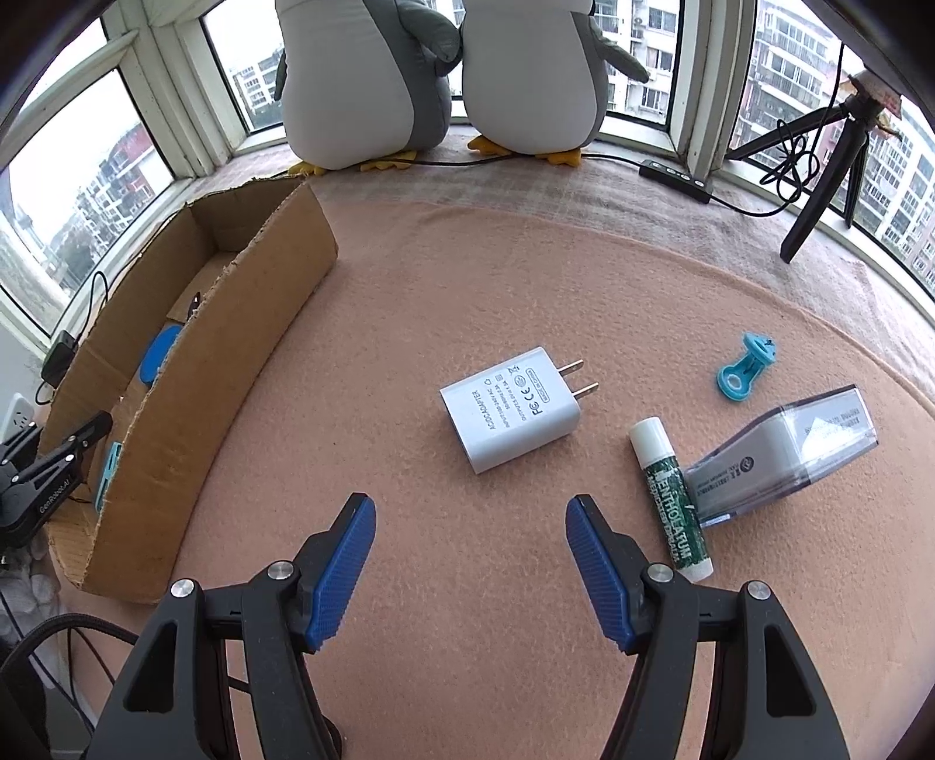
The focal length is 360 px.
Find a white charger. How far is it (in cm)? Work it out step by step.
Pixel: (509, 409)
Endpoints: (457, 432), (566, 385)
Span in the image = √((566 - 457)² + (432 - 385)²) = 119 px
Real span ≈ 4.6 cm
Depth = focal length × real span / span in the image = 360 × 4.6 / 119 = 13.9 cm
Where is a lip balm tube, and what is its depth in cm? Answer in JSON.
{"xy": [672, 503], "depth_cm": 12.1}
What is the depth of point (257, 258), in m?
0.148
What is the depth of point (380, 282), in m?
0.207
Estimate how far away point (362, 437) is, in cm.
16.3
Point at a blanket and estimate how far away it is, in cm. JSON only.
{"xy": [467, 280], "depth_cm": 19.9}
